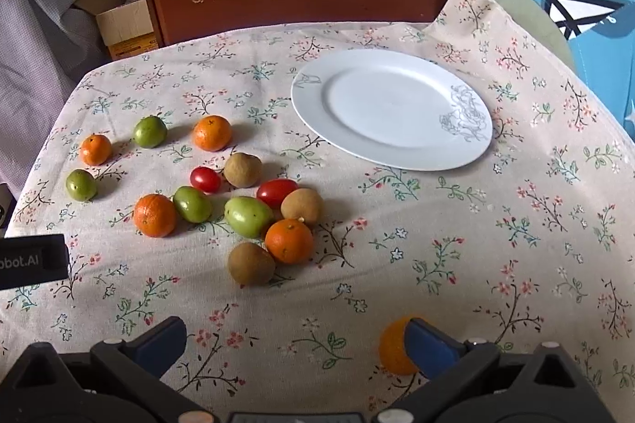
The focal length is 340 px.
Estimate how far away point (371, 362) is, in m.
0.185
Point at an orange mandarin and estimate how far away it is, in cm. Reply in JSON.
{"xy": [289, 241], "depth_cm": 20.7}
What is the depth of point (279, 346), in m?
0.193
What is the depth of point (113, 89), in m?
0.366
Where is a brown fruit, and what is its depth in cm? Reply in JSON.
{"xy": [251, 263], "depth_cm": 20.3}
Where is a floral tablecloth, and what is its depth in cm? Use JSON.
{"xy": [437, 262], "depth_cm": 21.9}
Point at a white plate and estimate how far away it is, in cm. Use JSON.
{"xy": [391, 108], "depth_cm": 30.9}
